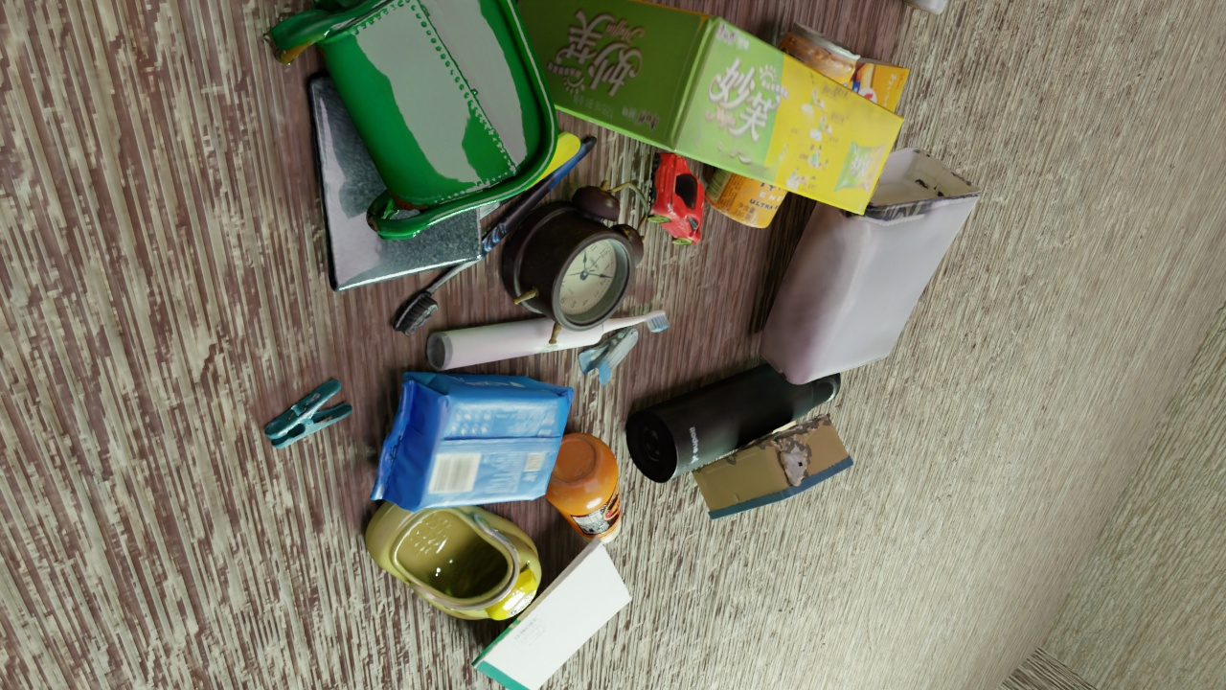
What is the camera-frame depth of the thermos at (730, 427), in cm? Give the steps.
Edges: (631, 458), (837, 374)
Physical size parallel to the image plane: about 21.5 cm
Size in pixels = sqrt((837 - 631)^2 + (458 - 374)^2) = 222 px
Focal length: about 880 px
Depth = focal length * physical size / size in pixels = 880 * 21.5 / 222 = 85.2 cm
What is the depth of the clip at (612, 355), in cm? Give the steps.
Edges: (637, 330), (598, 381)
Physical size parallel to the image plane: about 5.3 cm
Size in pixels = sqrt((637 - 598)^2 + (381 - 330)^2) = 64 px
Depth = focal length * physical size / size in pixels = 880 * 5.3 / 64 = 72.9 cm
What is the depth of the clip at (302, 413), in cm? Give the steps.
Edges: (263, 430), (341, 387)
Physical size parallel to the image plane: about 5.6 cm
Size in pixels = sqrt((341 - 263)^2 + (430 - 387)^2) = 89 px
Depth = focal length * physical size / size in pixels = 880 * 5.6 / 89 = 55.4 cm
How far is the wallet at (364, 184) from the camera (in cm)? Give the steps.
Edges: (332, 84), (332, 289)
Physical size parallel to the image plane: about 11.8 cm
Size in pixels = 289 - 84 = 205 px
Depth = focal length * physical size / size in pixels = 880 * 11.8 / 205 = 50.7 cm
